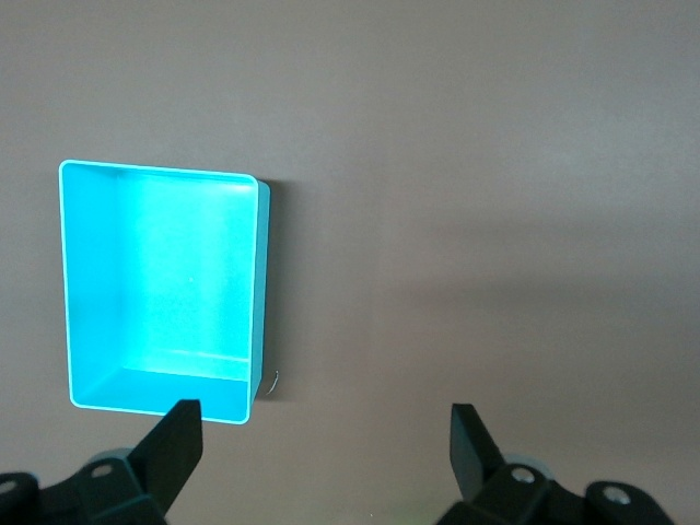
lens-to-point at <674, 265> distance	59.6 cm.
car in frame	No.
